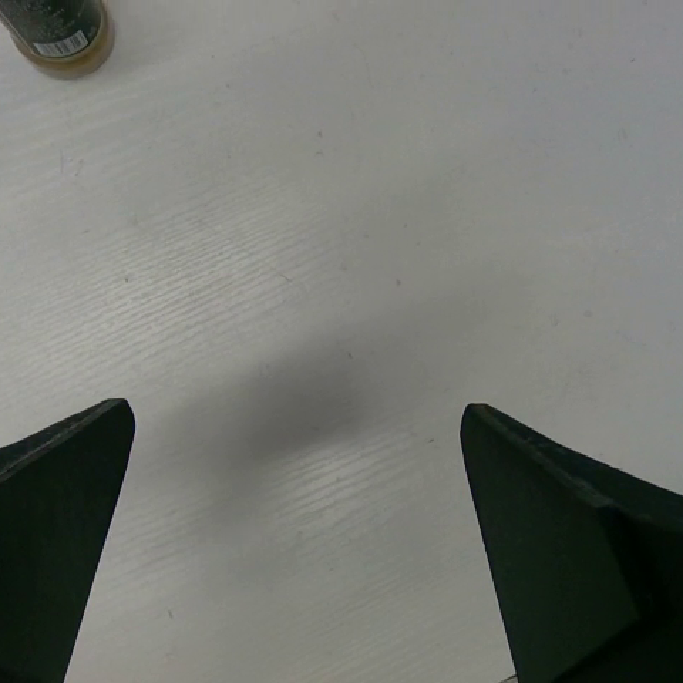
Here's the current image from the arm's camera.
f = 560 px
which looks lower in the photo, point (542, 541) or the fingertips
Point (542, 541) is lower in the photo.
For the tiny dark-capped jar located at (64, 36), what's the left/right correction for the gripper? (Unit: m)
In the left-right direction, the tiny dark-capped jar located at (64, 36) is displaced from the claw by 0.089 m to the left.
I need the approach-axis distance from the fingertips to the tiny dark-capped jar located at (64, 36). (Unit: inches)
Only counting the approach direction, the tiny dark-capped jar located at (64, 36) is forward of the fingertip plane by 5.4 in.
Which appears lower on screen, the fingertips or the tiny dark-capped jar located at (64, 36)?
In the image, the fingertips appear lower than the tiny dark-capped jar located at (64, 36).
